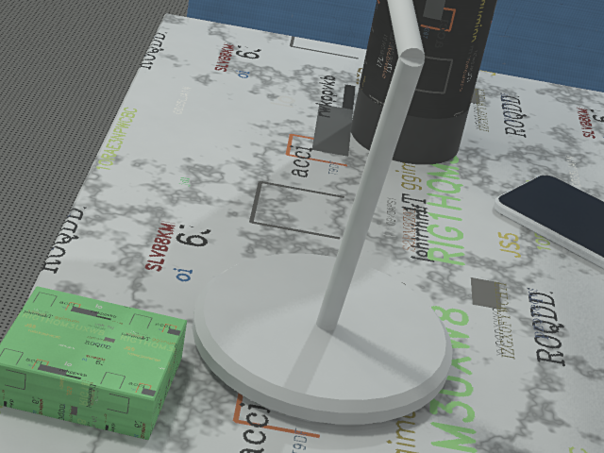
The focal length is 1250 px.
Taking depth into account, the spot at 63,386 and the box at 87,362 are 1.9 cm apart.
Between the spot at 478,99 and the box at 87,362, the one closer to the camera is the box at 87,362.
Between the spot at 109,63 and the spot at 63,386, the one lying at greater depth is the spot at 109,63.
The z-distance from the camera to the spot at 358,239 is 67.1 cm.
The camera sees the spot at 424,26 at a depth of 91.1 cm.
